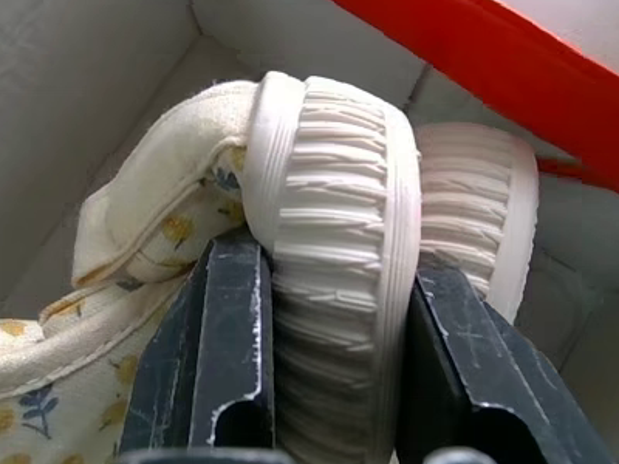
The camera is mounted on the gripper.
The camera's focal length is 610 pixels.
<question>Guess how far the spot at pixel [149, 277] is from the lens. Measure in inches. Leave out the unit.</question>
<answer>4.0</answer>
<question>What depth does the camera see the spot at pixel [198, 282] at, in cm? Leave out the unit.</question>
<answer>7.5</answer>
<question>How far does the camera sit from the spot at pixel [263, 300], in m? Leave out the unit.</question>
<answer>0.071</answer>
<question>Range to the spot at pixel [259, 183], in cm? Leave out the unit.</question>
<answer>8.1</answer>
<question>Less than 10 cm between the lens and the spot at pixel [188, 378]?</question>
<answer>Yes.</answer>
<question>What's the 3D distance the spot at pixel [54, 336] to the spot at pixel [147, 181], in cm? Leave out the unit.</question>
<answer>3.0</answer>
